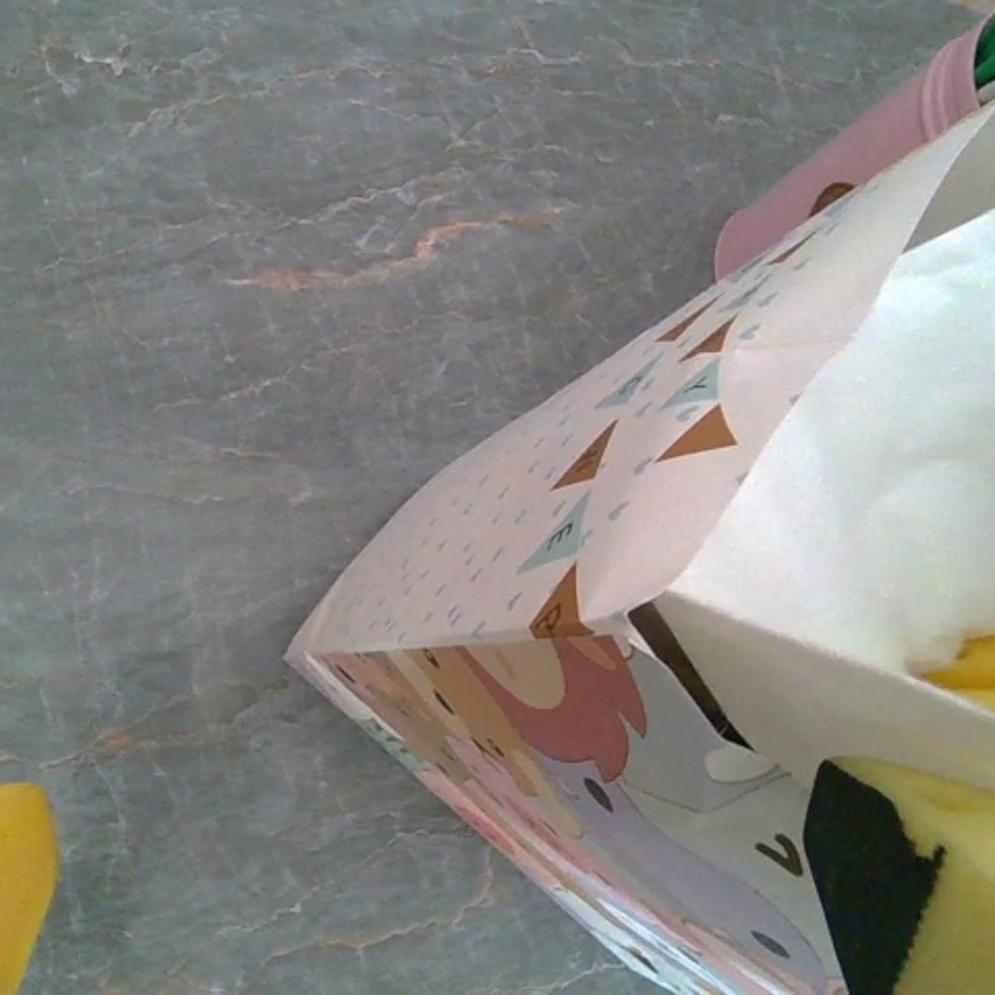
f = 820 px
L/R offset from the fingertips to the pink cup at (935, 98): 20 centimeters right
the pink cup vertical offset from gripper line, tool frame: 8 centimeters up
the pink cup forward separation from fingertips along the gripper's pointing direction: 30 centimeters
